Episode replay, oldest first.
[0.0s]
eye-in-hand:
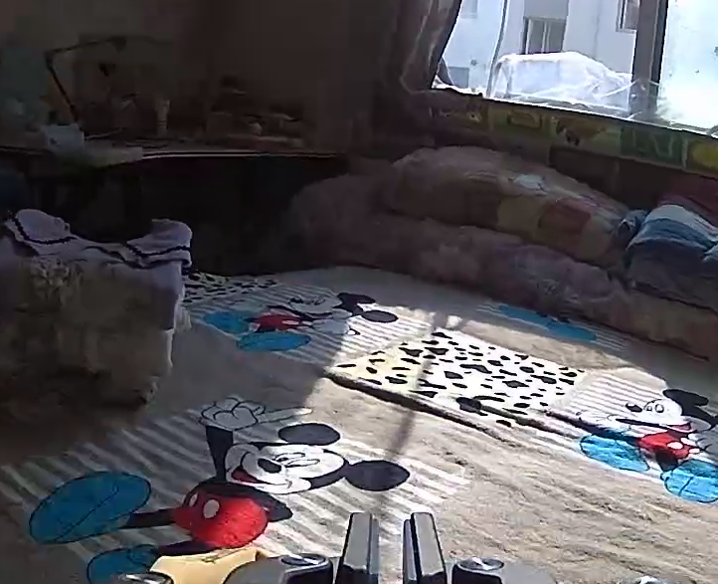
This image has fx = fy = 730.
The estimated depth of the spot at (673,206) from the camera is 4.8 ft.
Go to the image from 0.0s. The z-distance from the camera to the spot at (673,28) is 5.8 ft.
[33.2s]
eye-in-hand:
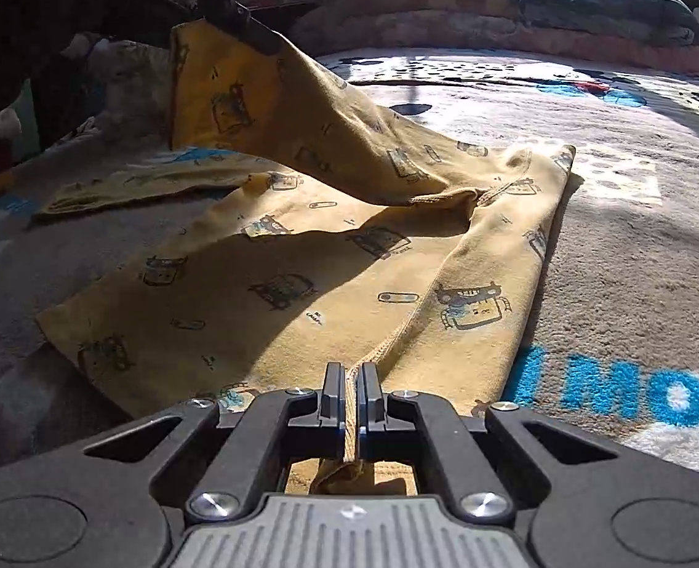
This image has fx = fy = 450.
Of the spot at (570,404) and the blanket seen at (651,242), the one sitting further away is the blanket seen at (651,242).
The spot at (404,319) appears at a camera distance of 0.7 ft.
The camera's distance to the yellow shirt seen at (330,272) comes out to 0.8 ft.
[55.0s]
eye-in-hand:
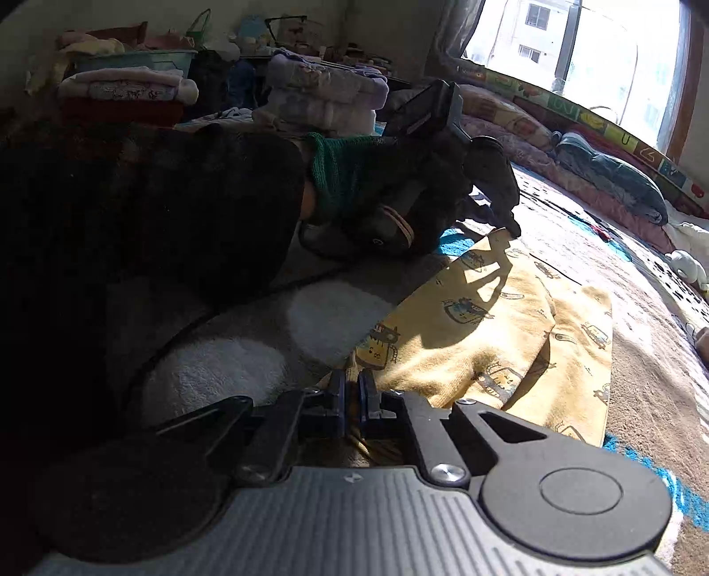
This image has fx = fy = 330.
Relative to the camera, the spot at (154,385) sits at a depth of 0.5 ft.
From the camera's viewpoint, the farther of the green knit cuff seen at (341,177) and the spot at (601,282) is the spot at (601,282).
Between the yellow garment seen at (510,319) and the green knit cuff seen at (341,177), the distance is 0.5 ft.
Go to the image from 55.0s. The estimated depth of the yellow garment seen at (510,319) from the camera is 0.7 ft.
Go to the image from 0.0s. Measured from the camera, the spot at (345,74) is 7.0 ft away.
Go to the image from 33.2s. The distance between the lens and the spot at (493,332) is 0.6 ft.
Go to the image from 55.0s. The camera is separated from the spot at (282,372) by 0.5 ft.
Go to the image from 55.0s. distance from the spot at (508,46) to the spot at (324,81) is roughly 5.3 ft
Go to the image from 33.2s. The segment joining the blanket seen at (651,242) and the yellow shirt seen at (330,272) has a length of 0.7 ft.
